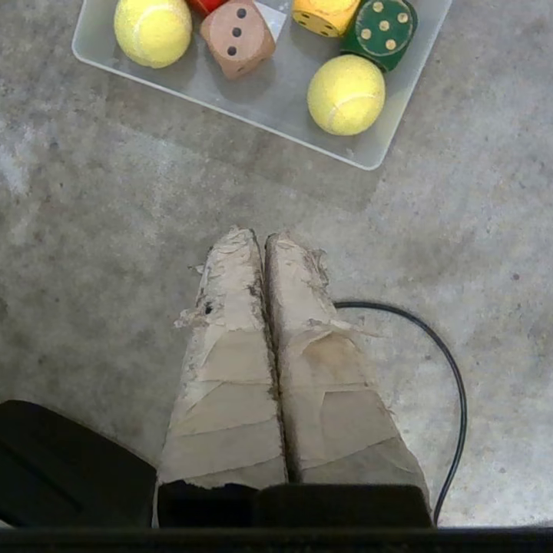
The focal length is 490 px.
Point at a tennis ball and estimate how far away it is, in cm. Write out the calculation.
Location: (344, 97)
Endpoints: (320, 68), (373, 122)
Apparent size = sqrt((373 - 320)**2 + (122 - 68)**2) = 76 px
Physical size ~ 6.3 cm
Distance = focal length * physical size / apparent size = 490 * 6.3 / 76 = 40.6 cm
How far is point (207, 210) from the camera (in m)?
0.482
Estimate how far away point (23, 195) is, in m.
0.488
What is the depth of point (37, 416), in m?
0.510
